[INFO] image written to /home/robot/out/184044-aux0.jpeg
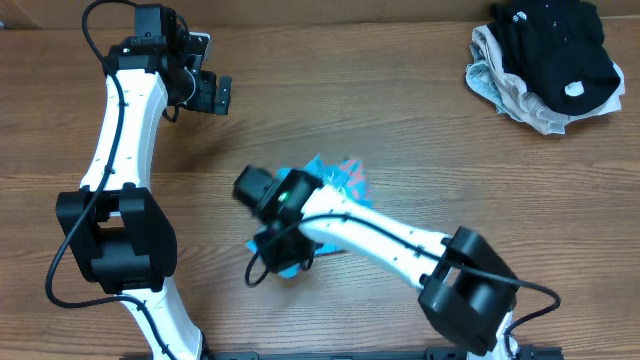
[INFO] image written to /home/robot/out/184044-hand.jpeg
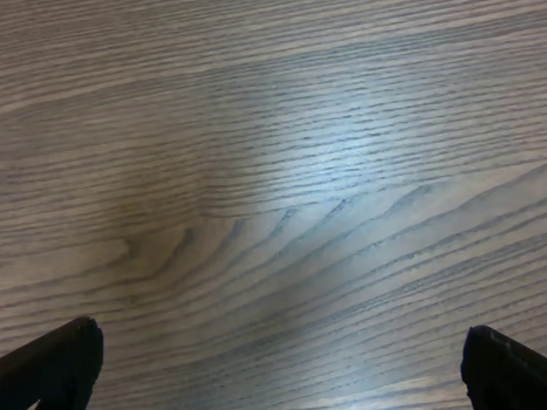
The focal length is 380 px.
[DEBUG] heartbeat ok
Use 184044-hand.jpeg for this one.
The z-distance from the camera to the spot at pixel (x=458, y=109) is 22.7 centimetres.
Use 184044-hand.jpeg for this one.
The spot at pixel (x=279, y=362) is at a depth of 23.2 centimetres.
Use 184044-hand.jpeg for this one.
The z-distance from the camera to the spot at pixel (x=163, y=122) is 22.5 centimetres.
